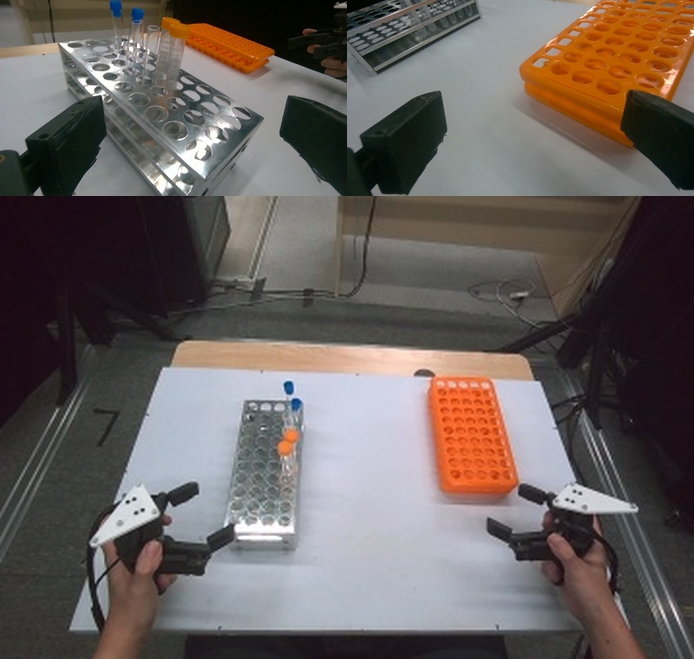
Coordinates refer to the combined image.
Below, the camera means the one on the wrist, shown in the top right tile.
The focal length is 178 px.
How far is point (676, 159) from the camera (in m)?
0.062
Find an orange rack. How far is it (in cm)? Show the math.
Location: (625, 52)
Edges: (568, 26), (679, 83)
Span in pixels = √((679 - 568)² + (83 - 26)²) = 125 px
True span ≈ 12.8 cm
Depth = focal length · true span / span in pixels = 178 · 12.8 / 125 = 18.2 cm
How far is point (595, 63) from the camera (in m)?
0.165
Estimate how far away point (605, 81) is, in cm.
14.8
